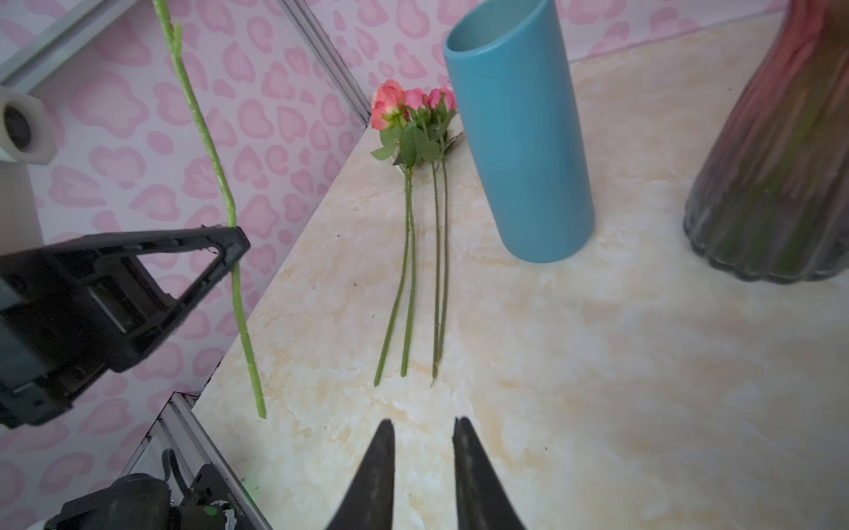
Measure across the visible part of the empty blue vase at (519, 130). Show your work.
Actual span ≈ 8.3 cm
Endpoints: (468, 142), (578, 118)
Span in pixels = sqrt((578 - 468)^2 + (142 - 118)^2) = 113 px
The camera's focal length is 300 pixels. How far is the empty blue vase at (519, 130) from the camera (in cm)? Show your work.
Distance = focal length * actual span / span in pixels = 300 * 8.3 / 113 = 22.0 cm
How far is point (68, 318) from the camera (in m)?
0.15
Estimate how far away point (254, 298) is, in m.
0.66
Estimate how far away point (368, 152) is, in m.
0.66
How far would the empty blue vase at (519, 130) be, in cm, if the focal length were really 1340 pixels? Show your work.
Distance = focal length * actual span / span in pixels = 1340 * 8.3 / 113 = 98.4 cm
